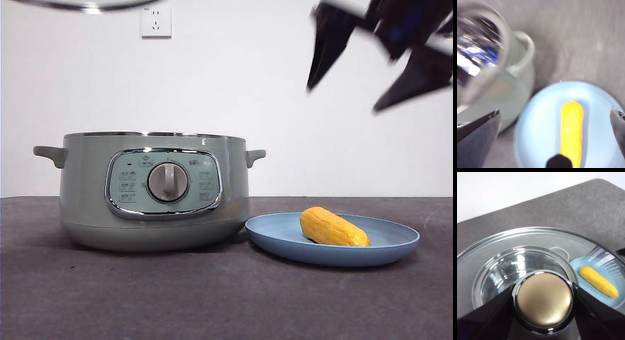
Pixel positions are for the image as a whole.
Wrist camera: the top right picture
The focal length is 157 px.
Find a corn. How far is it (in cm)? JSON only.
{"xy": [572, 129], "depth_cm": 26.0}
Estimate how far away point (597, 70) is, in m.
0.34
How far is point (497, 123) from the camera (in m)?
0.11
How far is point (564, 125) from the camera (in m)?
0.27
